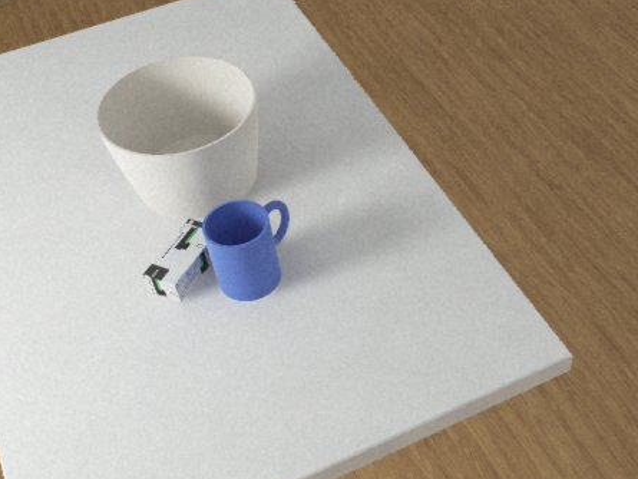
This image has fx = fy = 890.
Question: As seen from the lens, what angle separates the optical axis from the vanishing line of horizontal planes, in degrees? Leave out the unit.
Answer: 46

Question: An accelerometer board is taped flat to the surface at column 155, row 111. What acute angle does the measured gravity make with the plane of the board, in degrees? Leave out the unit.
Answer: 10

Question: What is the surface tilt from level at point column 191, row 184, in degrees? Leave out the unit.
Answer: 81

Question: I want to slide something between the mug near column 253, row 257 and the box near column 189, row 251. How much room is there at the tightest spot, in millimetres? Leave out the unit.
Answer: 16

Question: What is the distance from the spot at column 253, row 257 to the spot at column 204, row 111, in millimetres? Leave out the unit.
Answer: 300

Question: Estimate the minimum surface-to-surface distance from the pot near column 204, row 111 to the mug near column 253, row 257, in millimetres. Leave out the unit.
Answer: 65

